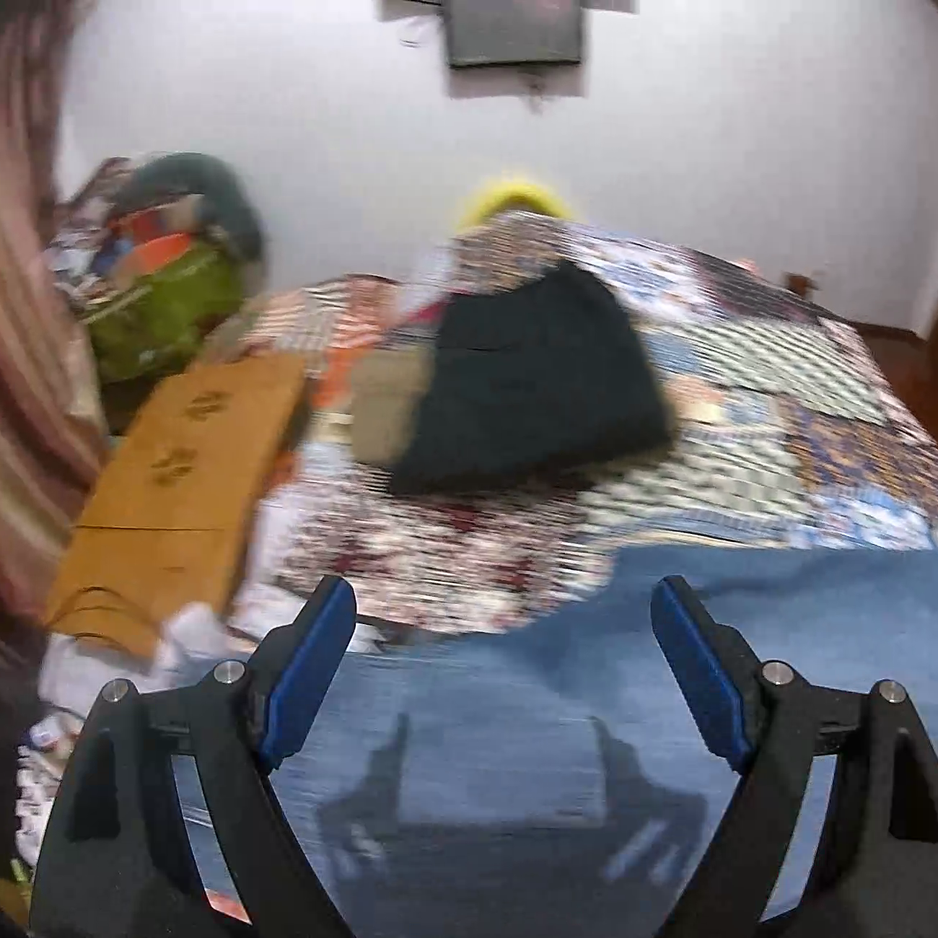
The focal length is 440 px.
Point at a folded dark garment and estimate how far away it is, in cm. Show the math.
Pixel: (537, 390)
Opposite edges: (417, 403), (643, 347)
Size in pixels = sqrt((643 - 417)^2 + (403 - 347)^2) = 233 px
Real size ≈ 20.7 cm
Depth = focal length * real size / size in pixels = 440 * 20.7 / 233 = 39.1 cm
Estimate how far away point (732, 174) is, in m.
1.14
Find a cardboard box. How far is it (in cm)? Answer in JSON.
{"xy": [177, 491], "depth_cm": 45.6}
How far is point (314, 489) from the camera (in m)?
0.36
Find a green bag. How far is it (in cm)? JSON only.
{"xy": [162, 318], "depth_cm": 96.0}
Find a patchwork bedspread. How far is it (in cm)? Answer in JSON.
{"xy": [753, 405], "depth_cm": 37.7}
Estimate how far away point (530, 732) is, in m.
0.19
